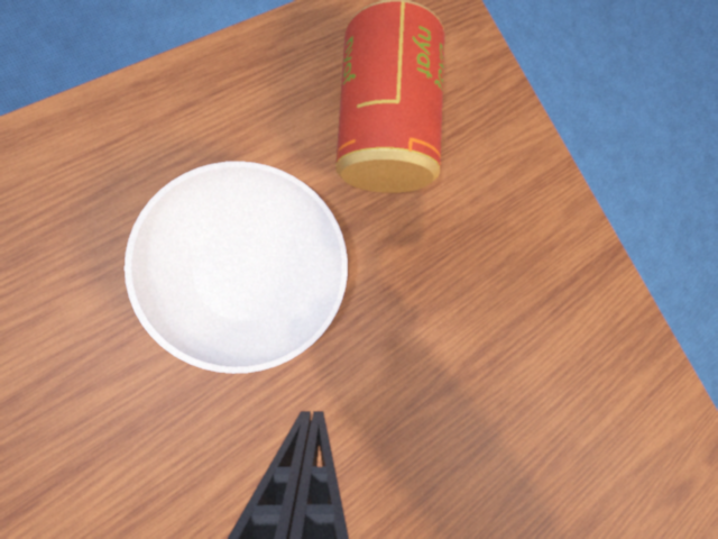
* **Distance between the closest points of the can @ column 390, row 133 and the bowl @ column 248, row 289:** 2.7 centimeters
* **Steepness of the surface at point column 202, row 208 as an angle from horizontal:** 45°
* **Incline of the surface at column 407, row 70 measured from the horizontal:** 2°
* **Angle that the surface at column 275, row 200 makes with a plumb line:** 41°
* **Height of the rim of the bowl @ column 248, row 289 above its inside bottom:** 4.0 centimeters
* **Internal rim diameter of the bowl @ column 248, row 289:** 12.5 centimeters
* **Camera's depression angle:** 75°
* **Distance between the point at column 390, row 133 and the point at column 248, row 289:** 14.6 centimeters
